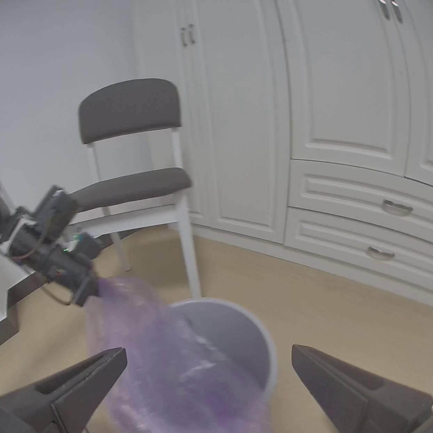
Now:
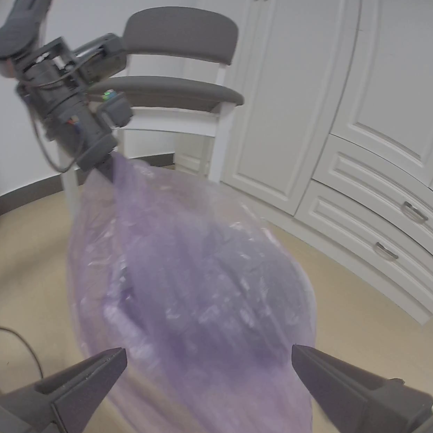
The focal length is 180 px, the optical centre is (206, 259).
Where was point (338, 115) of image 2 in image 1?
[294, 139]
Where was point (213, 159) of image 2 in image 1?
[183, 238]
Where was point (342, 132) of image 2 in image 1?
[302, 154]
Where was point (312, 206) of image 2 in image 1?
[297, 231]
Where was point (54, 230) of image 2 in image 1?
[73, 310]
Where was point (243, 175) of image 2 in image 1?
[227, 218]
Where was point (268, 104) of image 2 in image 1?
[229, 148]
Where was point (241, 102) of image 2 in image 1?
[189, 185]
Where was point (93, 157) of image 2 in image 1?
[86, 292]
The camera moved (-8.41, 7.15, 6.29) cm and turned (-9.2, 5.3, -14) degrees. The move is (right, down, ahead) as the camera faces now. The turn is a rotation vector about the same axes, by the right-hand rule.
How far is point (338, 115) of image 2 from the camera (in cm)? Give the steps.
In image 1: (294, 139)
Lens distortion: too large to triangulate
Depth: about 42.5 cm
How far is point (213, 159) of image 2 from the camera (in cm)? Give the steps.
In image 1: (183, 238)
Lens distortion: too large to triangulate
Depth: about 33.6 cm
